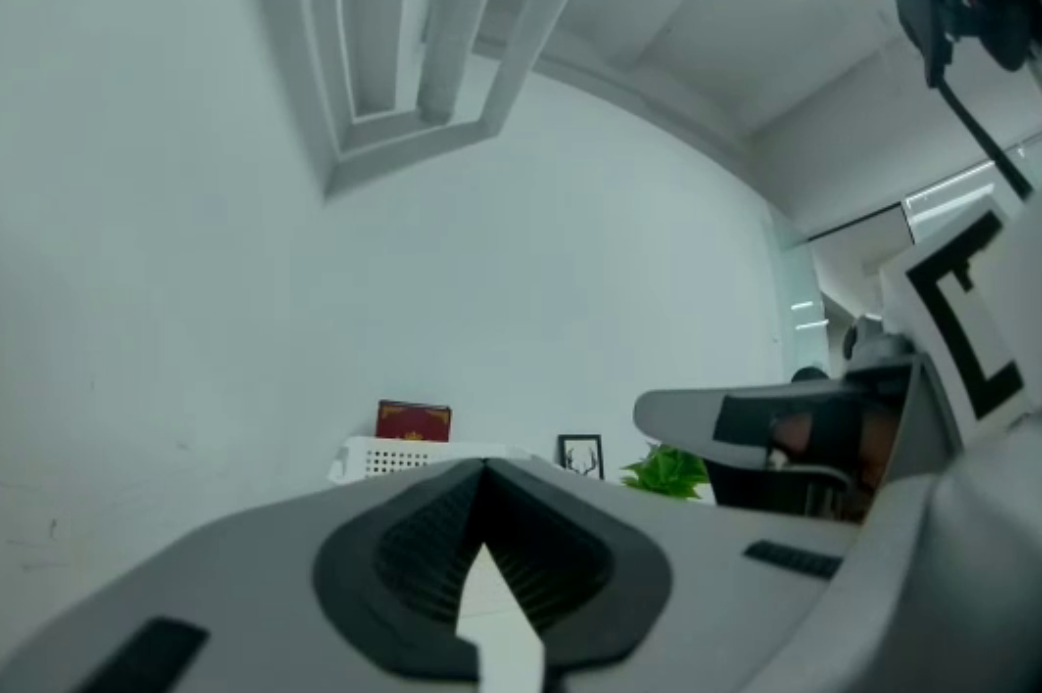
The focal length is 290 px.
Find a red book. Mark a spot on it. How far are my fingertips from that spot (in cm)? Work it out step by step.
Where the fingertips would meet: at (500, 453), depth ≈ 11.0 cm
Red book: at (406, 421), depth ≈ 64.5 cm
Forward = object depth - fingertip depth = 64.5 - 11.0 = 53.5 cm
Right of the fingertips ≈ -17.7 cm
Down from the fingertips ≈ 18.6 cm
Distance = √(forward² + right² + down²) = √(53.5² + (-17.7)² + 18.6²) = 59.3 cm
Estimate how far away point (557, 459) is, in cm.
83.8
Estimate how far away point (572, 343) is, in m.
0.93
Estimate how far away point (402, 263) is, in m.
0.82
